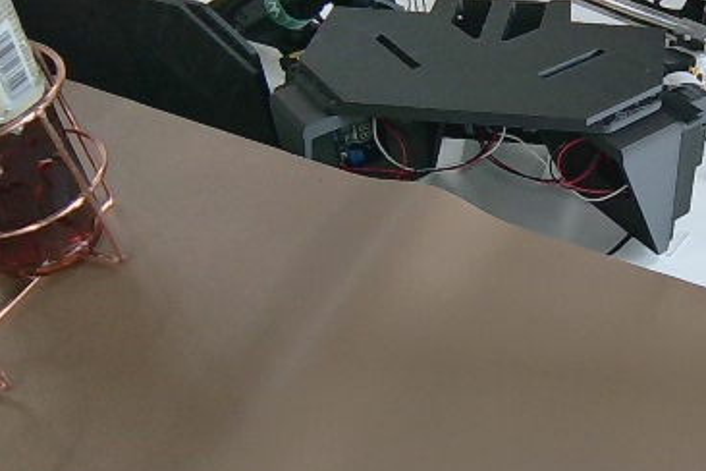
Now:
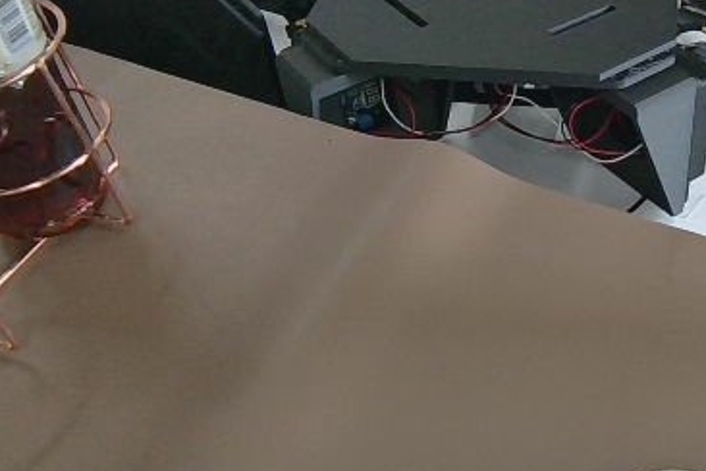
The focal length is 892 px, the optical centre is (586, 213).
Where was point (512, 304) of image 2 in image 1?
[497, 347]
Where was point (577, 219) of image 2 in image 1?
[563, 262]
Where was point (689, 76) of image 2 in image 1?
[675, 120]
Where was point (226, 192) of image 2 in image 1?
[219, 231]
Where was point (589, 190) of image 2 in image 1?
[576, 226]
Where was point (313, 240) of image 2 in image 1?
[303, 281]
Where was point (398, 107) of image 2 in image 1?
[389, 143]
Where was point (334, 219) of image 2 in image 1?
[325, 260]
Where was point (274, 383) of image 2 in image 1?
[263, 425]
